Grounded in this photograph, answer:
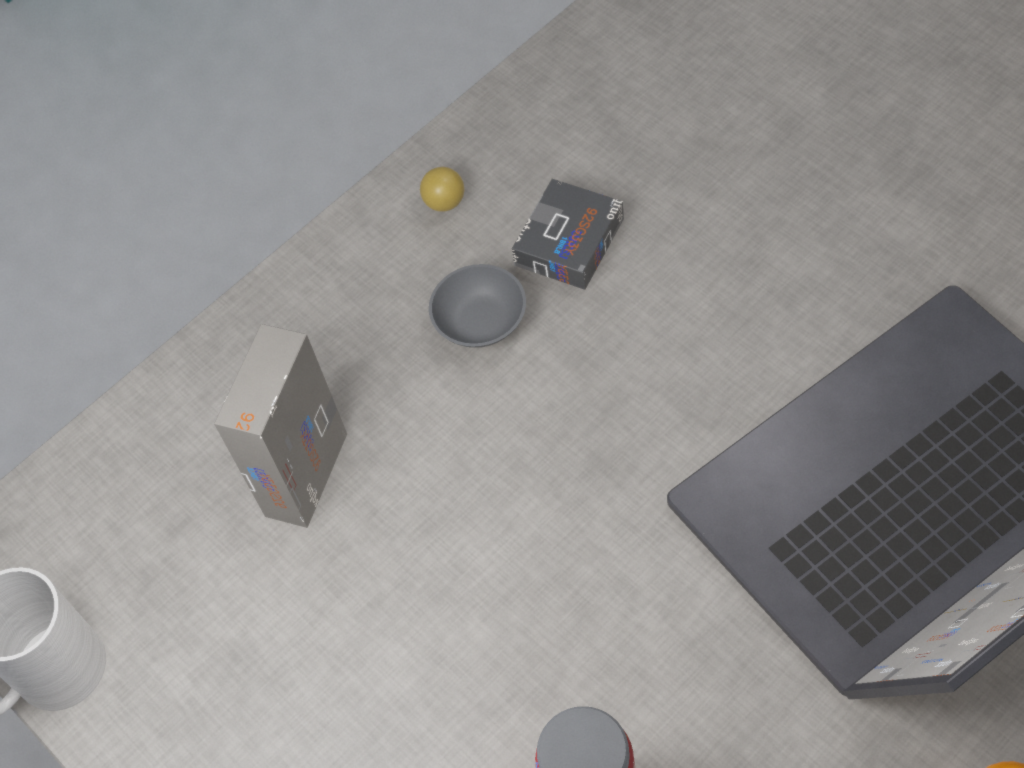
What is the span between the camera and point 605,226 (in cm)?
147.0

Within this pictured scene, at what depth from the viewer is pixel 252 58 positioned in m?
2.606

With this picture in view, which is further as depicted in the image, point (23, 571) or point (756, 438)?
point (756, 438)

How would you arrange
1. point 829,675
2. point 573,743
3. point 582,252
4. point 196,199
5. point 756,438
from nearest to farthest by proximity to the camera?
point 573,743, point 829,675, point 756,438, point 582,252, point 196,199

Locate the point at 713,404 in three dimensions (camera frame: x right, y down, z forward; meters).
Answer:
(0.177, 0.018, 1.395)

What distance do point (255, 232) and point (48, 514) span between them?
106.8 centimetres

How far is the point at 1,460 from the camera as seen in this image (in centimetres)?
226.1

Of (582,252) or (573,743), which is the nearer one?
(573,743)

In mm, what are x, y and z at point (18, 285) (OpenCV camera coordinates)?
(-750, -150, 2418)

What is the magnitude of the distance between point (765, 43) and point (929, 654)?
2.308 feet

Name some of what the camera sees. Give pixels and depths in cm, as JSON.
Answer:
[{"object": "ball", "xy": [442, 189], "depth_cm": 150.1}, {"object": "laptop", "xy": [885, 506], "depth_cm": 131.4}]

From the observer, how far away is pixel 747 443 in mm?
1358

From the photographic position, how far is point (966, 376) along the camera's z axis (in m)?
1.369

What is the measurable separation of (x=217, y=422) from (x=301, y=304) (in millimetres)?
278

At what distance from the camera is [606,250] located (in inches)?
58.64

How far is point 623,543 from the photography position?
4.385ft

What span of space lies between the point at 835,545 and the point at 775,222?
0.339m

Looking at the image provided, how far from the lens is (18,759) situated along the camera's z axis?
2.028 m
